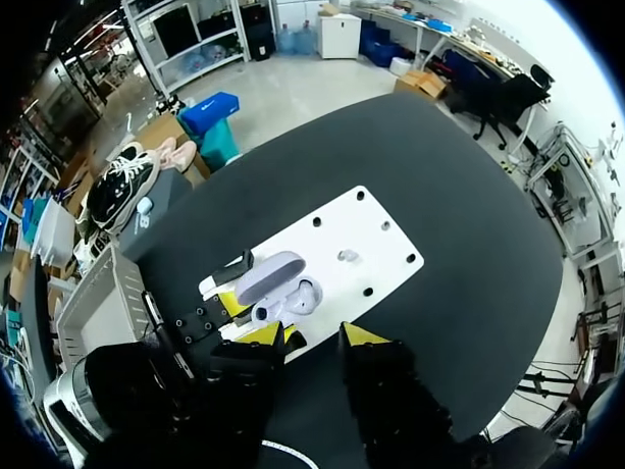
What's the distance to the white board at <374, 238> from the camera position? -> 300 mm.
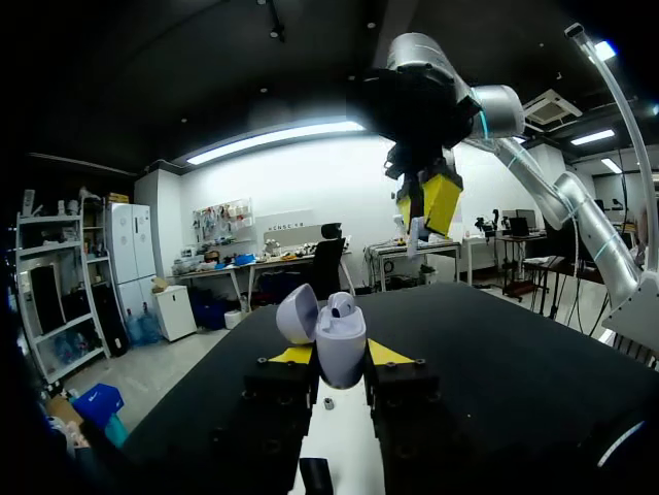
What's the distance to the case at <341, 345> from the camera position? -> 88 mm.
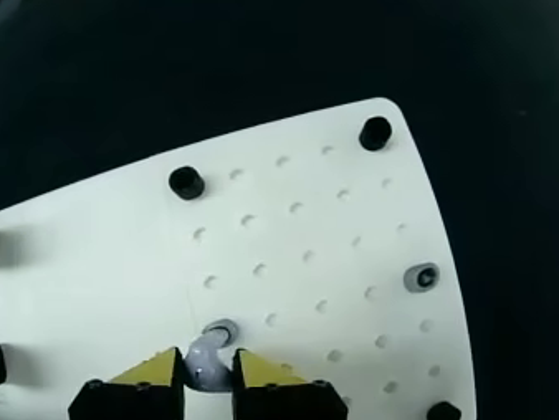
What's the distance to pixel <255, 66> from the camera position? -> 164 mm.
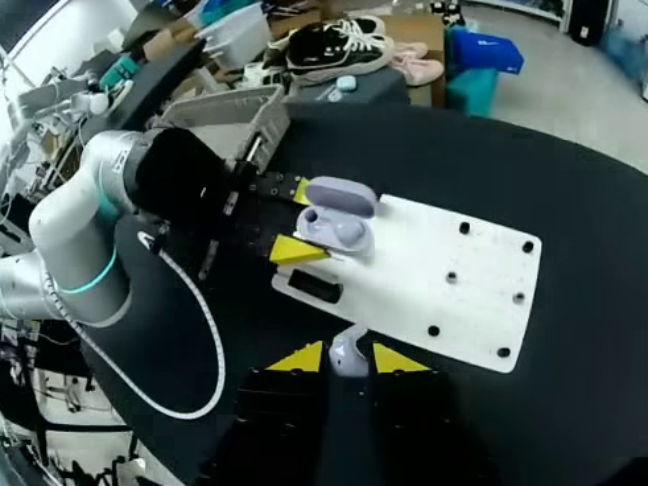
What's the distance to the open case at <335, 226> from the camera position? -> 173 mm.
